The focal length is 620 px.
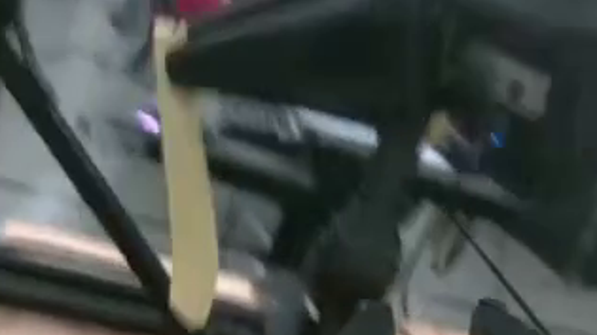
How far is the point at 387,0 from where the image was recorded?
19.9cm

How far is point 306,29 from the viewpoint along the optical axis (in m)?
0.201

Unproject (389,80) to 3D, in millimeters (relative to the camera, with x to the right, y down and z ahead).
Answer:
(31, -29, 210)

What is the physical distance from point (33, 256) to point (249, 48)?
20.91 inches

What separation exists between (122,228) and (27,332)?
0.124 m

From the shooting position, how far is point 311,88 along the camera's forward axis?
0.210 meters

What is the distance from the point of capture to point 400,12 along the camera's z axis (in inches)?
7.82

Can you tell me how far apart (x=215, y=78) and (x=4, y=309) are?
1.599 ft

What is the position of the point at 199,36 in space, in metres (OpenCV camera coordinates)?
(-0.030, -0.041, 0.204)

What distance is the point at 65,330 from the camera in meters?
0.591

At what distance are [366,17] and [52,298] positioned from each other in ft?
1.654

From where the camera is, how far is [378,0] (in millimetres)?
199

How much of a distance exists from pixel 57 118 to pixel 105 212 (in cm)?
9.1

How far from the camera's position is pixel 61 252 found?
0.671 m

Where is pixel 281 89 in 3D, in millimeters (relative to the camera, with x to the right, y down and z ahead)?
(-5, -25, 210)

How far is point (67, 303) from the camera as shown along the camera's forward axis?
60.3 centimetres

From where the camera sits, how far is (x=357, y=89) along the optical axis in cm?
21.1
